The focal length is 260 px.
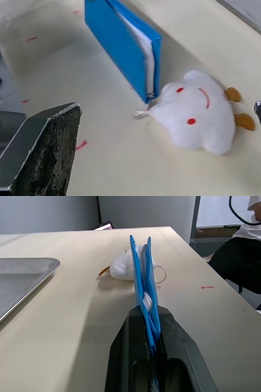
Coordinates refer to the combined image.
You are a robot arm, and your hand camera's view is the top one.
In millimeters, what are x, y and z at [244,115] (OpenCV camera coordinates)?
(117, 18, 261)

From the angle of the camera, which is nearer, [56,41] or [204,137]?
[204,137]

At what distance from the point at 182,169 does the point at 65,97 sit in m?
0.158

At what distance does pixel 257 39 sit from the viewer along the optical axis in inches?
12.57

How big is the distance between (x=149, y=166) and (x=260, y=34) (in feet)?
0.729

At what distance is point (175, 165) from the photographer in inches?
9.72

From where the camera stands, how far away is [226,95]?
0.276 m

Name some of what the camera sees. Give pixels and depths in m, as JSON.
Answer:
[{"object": "pack", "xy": [123, 41], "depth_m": 0.282}]

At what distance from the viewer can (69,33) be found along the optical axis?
375mm

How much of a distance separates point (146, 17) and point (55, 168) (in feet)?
1.074

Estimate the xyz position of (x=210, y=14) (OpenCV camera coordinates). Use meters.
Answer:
(0.112, -0.117, 0.357)

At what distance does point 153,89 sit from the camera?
0.281 m

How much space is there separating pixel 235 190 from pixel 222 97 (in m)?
0.085

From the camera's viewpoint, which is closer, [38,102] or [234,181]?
[234,181]

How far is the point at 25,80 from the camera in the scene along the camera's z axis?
1.104 feet

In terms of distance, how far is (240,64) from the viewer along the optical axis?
0.985 ft

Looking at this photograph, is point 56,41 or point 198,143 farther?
point 56,41

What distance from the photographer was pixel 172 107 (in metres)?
0.243
